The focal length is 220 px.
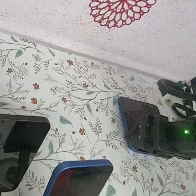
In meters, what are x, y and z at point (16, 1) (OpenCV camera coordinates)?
(-0.195, -0.220, 0.493)

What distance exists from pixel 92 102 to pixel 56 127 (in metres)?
0.13

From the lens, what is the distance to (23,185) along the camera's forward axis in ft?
1.16

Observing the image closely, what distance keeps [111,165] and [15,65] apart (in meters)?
0.34

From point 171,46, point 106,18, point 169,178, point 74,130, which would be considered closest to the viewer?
point 74,130

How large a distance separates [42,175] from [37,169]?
0.01 metres

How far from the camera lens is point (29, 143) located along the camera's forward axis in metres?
0.24

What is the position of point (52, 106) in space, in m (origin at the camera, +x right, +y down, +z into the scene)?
(-0.103, 0.018, 0.479)

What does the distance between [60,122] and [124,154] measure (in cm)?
16.3

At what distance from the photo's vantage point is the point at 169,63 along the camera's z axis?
835 millimetres

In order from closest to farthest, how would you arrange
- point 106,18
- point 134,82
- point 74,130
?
1. point 74,130
2. point 106,18
3. point 134,82

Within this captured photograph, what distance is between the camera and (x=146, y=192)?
0.51 metres

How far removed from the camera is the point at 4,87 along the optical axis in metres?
0.43

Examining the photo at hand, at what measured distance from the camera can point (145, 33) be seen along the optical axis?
2.280ft

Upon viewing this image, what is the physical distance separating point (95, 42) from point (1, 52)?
300mm

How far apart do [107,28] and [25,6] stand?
242 mm

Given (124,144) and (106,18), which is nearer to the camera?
(124,144)

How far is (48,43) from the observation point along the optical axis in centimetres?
59.9

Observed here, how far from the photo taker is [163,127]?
47.7 centimetres

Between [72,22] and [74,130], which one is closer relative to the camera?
[74,130]

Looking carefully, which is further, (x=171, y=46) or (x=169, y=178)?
(x=171, y=46)

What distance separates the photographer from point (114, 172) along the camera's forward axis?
487 millimetres

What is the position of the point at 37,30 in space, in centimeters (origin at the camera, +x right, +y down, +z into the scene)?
(-16.9, -17.4, 57.8)
